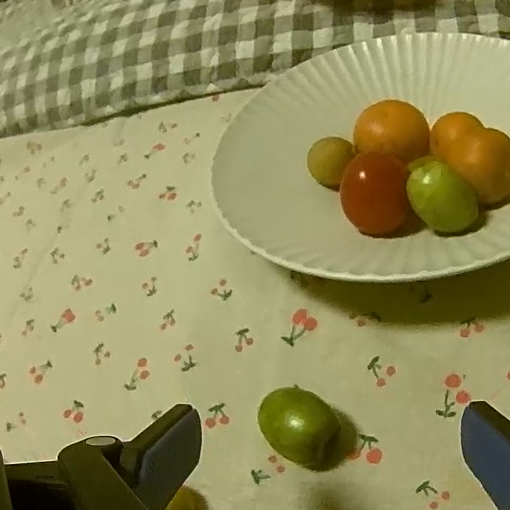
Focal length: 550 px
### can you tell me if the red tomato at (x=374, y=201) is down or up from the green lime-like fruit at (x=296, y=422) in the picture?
up

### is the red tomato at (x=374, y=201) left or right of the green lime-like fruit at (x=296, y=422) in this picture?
right

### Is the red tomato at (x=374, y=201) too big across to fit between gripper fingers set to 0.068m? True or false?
False.

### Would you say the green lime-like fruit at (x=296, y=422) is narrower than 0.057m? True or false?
True.

